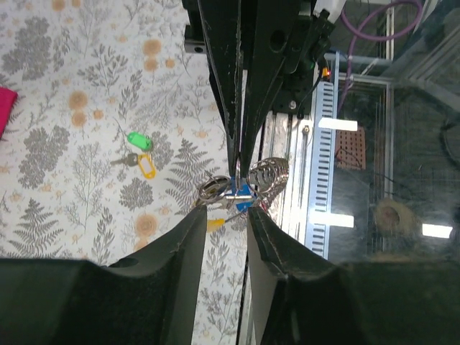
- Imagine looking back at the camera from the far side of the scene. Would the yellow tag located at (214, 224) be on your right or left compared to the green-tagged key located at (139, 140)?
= left
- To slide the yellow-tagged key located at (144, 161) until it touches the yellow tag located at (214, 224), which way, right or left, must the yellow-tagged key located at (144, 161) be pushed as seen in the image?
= right
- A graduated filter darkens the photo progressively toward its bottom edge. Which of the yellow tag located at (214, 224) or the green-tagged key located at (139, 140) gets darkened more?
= the yellow tag
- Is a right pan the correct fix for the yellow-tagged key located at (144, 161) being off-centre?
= no
